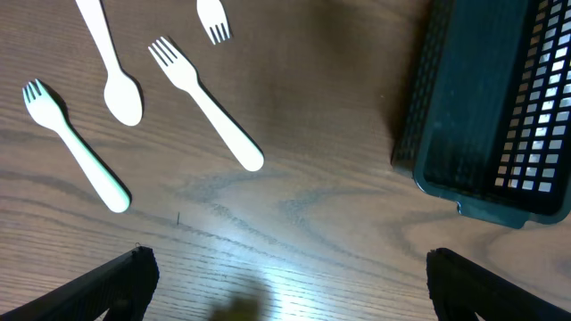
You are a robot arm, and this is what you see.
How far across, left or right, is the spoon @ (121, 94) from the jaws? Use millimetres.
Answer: 167 mm left
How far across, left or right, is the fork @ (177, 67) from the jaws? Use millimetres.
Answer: 112 mm left
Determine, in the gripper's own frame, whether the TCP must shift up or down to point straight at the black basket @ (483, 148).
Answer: Down
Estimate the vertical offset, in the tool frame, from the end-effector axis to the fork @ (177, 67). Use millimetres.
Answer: 29 mm up
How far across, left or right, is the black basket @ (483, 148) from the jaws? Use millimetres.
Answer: 206 mm right
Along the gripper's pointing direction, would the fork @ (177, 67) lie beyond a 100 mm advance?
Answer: Yes
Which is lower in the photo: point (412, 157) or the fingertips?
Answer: The fingertips
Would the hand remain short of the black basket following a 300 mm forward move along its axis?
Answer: No
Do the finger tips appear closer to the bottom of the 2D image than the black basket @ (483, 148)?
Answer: Yes
